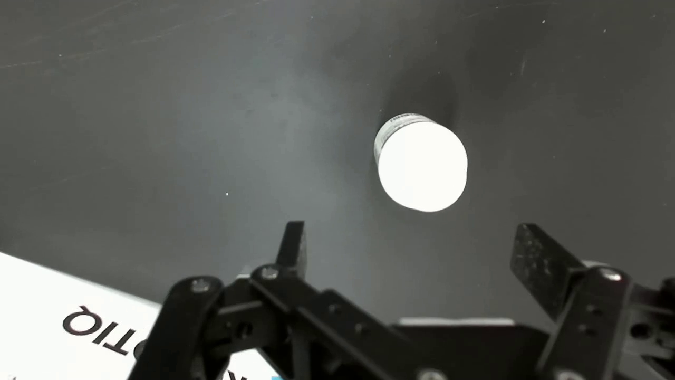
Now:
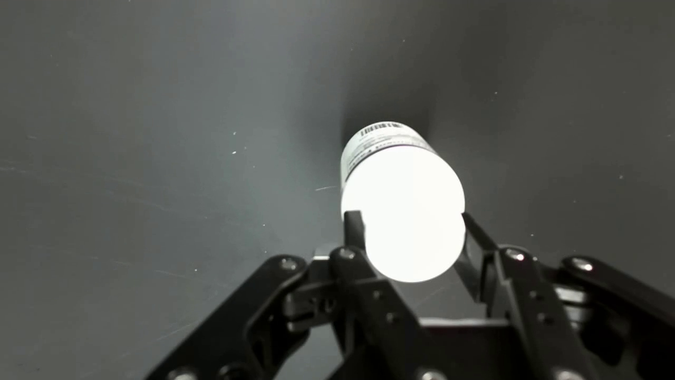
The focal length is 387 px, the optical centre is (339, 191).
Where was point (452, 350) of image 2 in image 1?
on the gripper
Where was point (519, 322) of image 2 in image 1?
on the gripper
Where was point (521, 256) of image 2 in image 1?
on the gripper
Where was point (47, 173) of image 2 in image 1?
out of view
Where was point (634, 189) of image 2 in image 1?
out of view
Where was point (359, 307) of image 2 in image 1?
on the gripper
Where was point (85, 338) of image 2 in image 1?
out of view
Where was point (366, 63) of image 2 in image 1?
out of view
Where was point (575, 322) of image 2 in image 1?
on the gripper
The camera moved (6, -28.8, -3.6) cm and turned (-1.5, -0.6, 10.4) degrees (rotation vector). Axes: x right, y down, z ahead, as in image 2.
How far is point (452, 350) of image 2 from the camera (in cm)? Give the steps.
Same point in image 1: it moves with the camera, so can't triangulate
Estimated depth ≈ 8.6 cm
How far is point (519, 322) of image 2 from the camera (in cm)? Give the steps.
Same point in image 1: it moves with the camera, so can't triangulate
Estimated depth ≈ 8.9 cm
